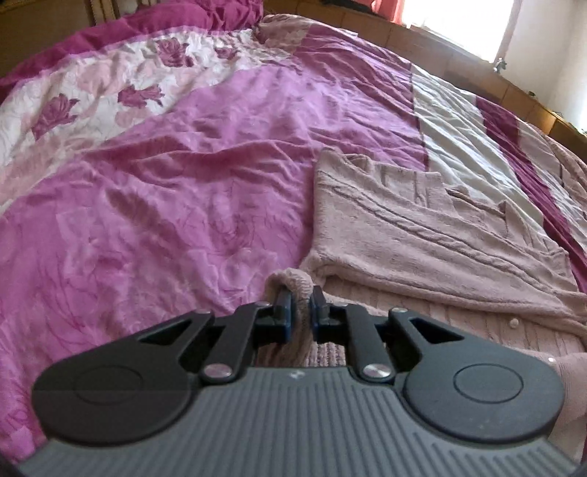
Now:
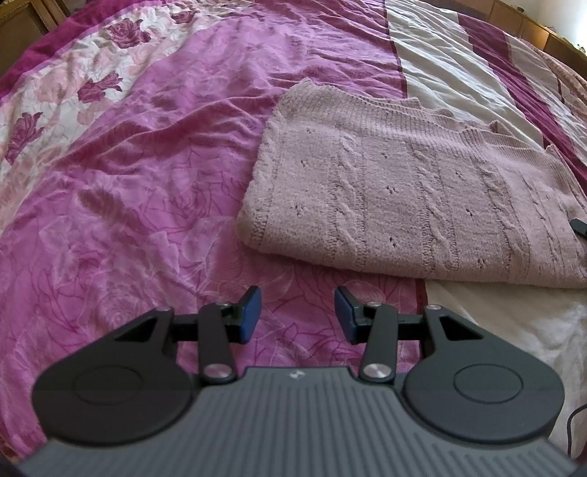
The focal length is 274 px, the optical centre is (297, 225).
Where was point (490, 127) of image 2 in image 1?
[499, 206]
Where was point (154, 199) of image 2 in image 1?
[193, 217]
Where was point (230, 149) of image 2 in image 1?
[274, 189]
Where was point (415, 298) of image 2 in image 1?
hidden
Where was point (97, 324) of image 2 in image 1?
[107, 328]
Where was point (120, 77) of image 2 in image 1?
[162, 92]
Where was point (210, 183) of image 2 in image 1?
[252, 216]
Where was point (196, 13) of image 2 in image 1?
[238, 52]
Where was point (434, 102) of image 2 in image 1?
[452, 178]
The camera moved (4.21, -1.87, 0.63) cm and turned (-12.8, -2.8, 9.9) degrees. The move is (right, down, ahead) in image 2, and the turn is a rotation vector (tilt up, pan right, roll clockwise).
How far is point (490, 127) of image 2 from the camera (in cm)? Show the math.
In image 1: (499, 206)
Lens distortion: too large to triangulate
Depth ~ 32.2 cm
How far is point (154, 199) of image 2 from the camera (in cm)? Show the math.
In image 1: (193, 217)
Lens distortion: too large to triangulate
Depth ~ 21.4 cm
